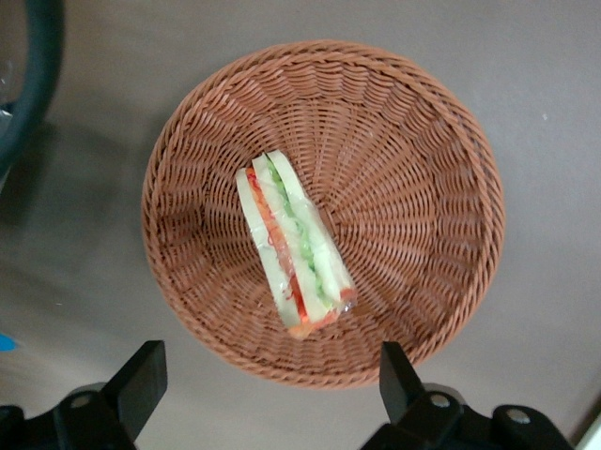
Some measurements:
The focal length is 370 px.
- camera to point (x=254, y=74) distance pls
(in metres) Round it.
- I'd estimate 0.27 m.
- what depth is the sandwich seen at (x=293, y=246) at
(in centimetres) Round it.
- 26 cm.
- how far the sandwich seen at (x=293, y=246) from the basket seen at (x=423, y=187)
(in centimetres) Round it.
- Estimated: 13 cm.
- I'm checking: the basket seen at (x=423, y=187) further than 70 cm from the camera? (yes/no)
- no
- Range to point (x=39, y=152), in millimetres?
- About 353 mm from the camera.
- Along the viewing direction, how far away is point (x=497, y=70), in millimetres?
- 301 mm, roughly.
